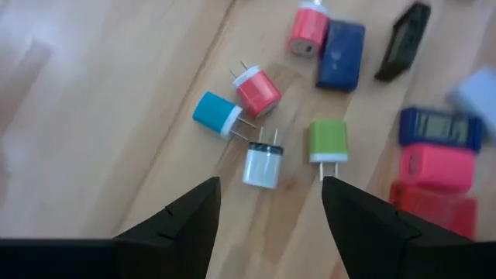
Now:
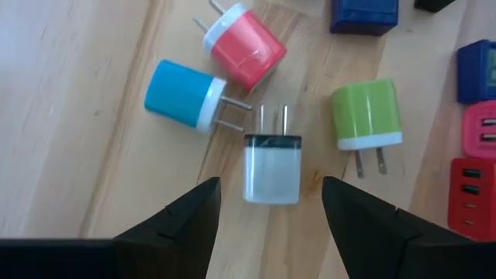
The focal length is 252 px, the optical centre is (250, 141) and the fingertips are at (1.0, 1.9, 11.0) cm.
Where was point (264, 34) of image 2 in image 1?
[269, 85]
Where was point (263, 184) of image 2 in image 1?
[256, 173]
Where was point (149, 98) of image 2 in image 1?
[196, 112]
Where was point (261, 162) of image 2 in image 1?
[256, 159]
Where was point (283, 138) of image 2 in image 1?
[271, 147]
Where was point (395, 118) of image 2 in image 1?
[344, 144]
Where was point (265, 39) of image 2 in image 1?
[269, 88]
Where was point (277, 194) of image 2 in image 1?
[264, 180]
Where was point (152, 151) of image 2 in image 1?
[190, 145]
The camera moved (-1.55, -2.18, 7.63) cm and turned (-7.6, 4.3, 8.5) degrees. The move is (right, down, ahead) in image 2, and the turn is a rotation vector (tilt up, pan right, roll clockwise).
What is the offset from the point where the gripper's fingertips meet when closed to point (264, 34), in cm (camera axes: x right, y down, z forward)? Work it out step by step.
Match in image 1: (269, 85)
Lens distortion: small
With the camera's turn undone = (269, 85) rotated by (7.6, -4.3, -8.5) degrees = (239, 48)
Disparity in x = 239 - 264 = -25 px
Pixels from centre = 239 - 250 = -11 px
Depth = (focal length * move right - pixels from centre * move ahead) / disparity = (252 * (-1.55) - (-11) * 7.63) / (-25) = (-390.6 - (-83.93)) / (-25) = -306.67 / (-25) = 12.3 cm
Right of the camera = (x - centre x) * depth / focal length = (264 - 250) * 12.3 / 252 = 0.7 cm
Down from the camera = (y - centre y) * depth / focal length = (34 - 141) * 12.3 / 252 = -5.2 cm
From the fingertips = (right, down, depth) - fingertips = (0.7, -5.2, 12.3) - (1.0, 1.9, 11.0) = (-0.3, -7.1, 1.3) cm
Between the fingers? no
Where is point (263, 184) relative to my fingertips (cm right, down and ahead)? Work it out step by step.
Match in image 1: (256, 173)
Lens distortion: small
With the camera's turn undone = (256, 173) rotated by (7.6, -4.3, -8.5) degrees = (239, 140)
Disparity in y = 140 - 184 = -44 px
Pixels from centre = 140 - 141 = -1 px
Depth = (focal length * move down - pixels from centre * move ahead) / disparity = (252 * (-2.18) - (-1) * 7.63) / (-44) = (-549.36 - (-7.63)) / (-44) = -541.73 / (-44) = 12.3 cm
Right of the camera = (x - centre x) * depth / focal length = (263 - 250) * 12.3 / 252 = 0.6 cm
Down from the camera = (y - centre y) * depth / focal length = (184 - 141) * 12.3 / 252 = 2.1 cm
From the fingertips = (right, down, depth) - fingertips = (0.6, 2.1, 12.3) - (1.0, 1.9, 11.0) = (-0.4, 0.2, 1.3) cm
Between the fingers? maybe
